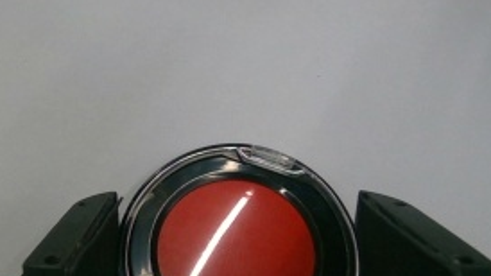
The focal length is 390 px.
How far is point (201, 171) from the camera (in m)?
0.09
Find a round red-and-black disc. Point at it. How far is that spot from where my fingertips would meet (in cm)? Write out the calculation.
Where the fingertips would meet: pixel (229, 222), depth ≈ 11.4 cm
Round red-and-black disc: pixel (241, 255), depth ≈ 8.4 cm
Ahead = object depth - fingertip depth = 8.4 - 11.4 = -3.0 cm
Right of the fingertips ≈ 0.0 cm
Down from the fingertips ≈ 0.5 cm
Distance = √(ahead² + right² + down²) = √((-3.0)² + 0.0² + 0.5²) = 3.0 cm
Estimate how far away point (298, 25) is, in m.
0.15
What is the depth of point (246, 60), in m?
0.14
